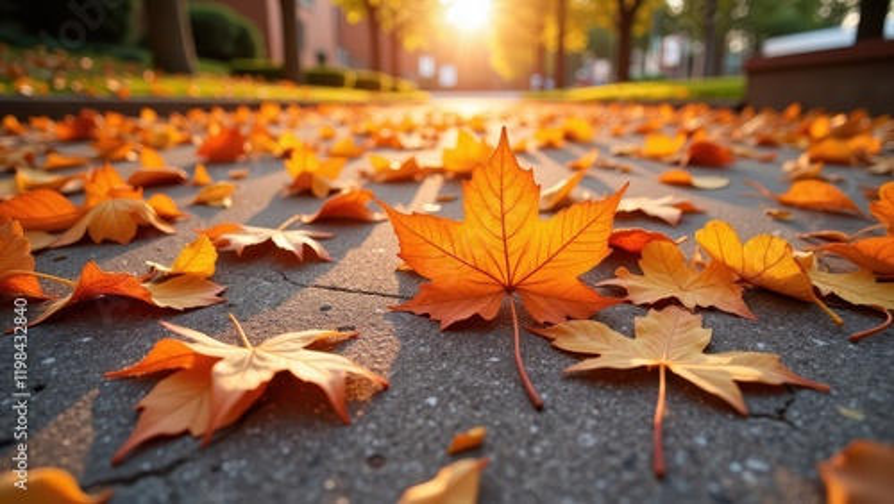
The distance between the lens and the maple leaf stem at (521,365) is 291 millimeters.
